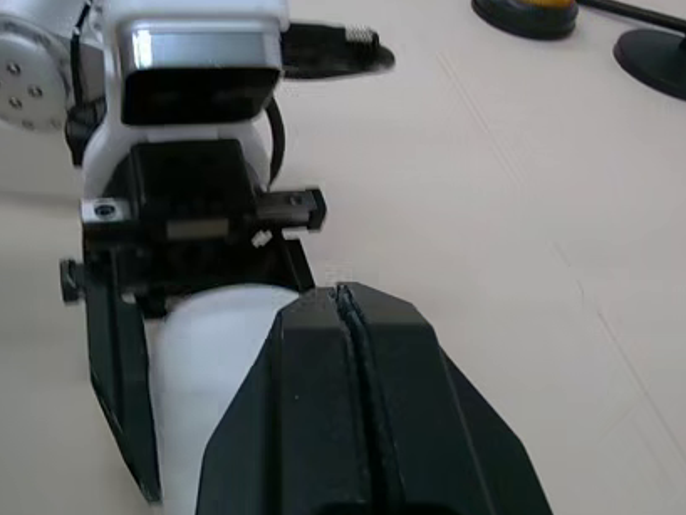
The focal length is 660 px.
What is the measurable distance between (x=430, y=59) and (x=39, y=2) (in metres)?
0.300

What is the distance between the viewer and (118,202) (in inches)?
7.71

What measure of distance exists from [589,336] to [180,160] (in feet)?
0.698

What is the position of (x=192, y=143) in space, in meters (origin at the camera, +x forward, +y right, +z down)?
(0.201, -0.047, -0.036)

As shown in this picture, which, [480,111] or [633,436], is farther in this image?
[480,111]

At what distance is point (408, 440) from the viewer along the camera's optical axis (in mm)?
63

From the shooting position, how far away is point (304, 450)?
0.061m

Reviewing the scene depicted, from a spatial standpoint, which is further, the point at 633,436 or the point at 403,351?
the point at 633,436

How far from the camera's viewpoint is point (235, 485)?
6.2cm

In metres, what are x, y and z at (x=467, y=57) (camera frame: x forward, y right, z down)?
(0.491, 0.090, -0.146)

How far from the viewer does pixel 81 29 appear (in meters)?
0.243

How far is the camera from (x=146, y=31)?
0.535 feet

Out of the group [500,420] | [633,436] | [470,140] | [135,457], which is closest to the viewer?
[500,420]

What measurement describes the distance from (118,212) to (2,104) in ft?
0.357

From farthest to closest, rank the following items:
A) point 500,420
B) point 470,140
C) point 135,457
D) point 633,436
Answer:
point 470,140, point 633,436, point 135,457, point 500,420

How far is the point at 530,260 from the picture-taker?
34.5 cm

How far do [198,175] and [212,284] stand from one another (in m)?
0.036

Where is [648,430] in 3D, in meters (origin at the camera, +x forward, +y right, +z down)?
(0.286, 0.127, 0.072)

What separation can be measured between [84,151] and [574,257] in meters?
0.249

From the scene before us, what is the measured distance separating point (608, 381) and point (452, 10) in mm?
352

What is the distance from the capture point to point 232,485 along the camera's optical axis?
6.2cm

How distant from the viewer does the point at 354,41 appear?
8.83 inches

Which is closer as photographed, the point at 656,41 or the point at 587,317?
the point at 587,317
